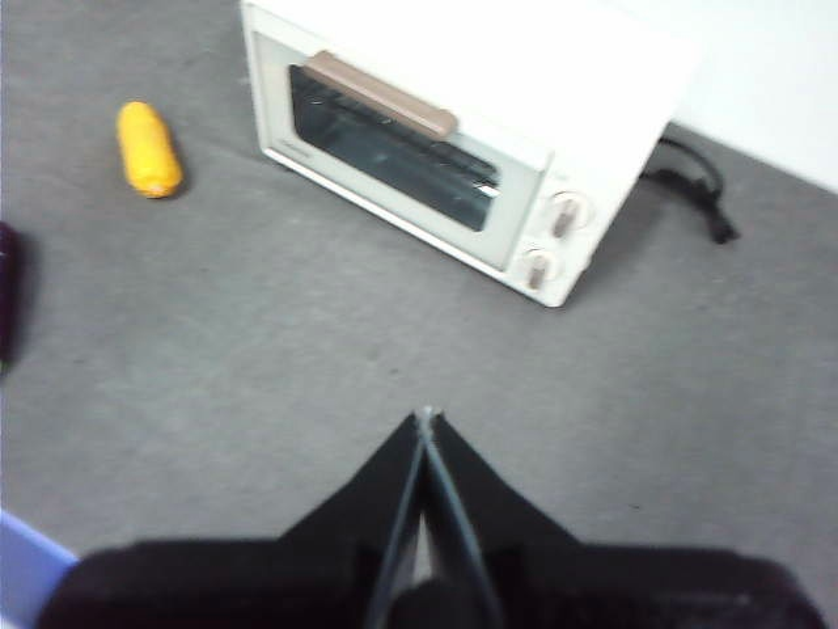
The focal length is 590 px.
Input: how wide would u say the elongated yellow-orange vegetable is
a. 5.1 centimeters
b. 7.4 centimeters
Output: a.
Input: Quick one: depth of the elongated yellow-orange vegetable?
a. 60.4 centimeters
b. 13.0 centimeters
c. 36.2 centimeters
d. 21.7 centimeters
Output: a.
